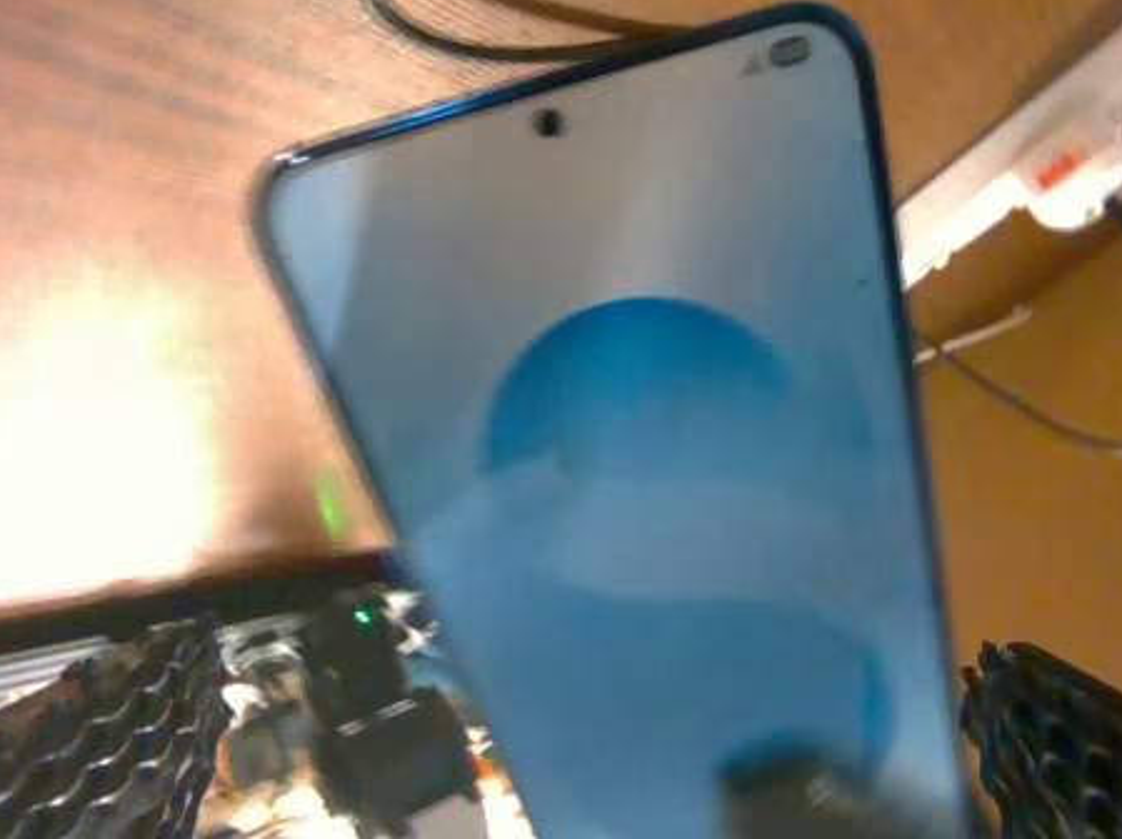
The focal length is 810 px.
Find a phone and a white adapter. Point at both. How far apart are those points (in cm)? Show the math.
Phone: pixel (580, 253), depth ~ 9.6 cm
White adapter: pixel (1048, 163), depth ~ 39.7 cm
Gap in the image plane ~ 23.8 cm
Depth gap = 39.7 - 9.6 = 30.1 cm
Total distance = sqrt(gap in the image plane**2 + depth gap**2) = sqrt(23.8**2 + 30.1**2) = 38.4 cm
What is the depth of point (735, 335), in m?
0.101
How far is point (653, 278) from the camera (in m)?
0.097
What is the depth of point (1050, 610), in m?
0.757
